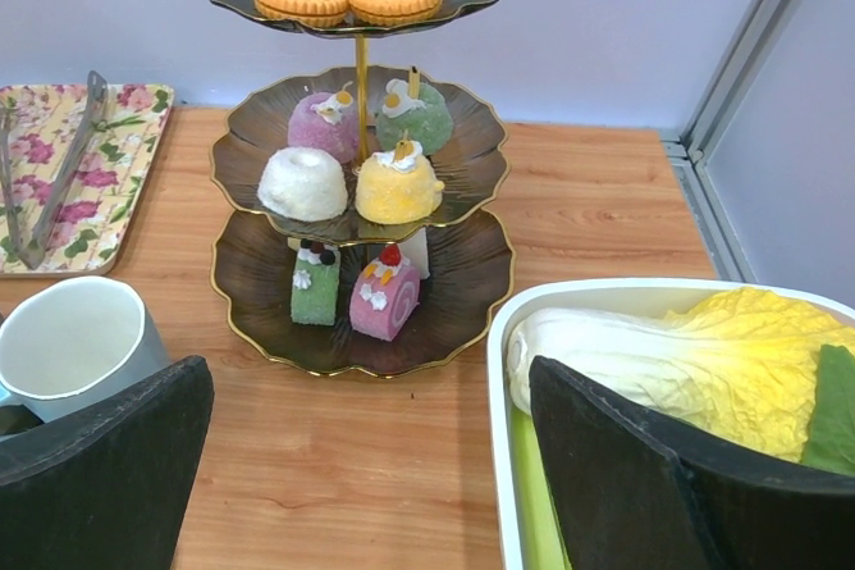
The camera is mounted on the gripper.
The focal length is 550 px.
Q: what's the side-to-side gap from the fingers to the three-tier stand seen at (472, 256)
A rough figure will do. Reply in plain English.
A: My estimate is 89 millimetres right.
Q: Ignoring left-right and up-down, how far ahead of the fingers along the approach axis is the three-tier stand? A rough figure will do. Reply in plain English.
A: Still 252 millimetres.
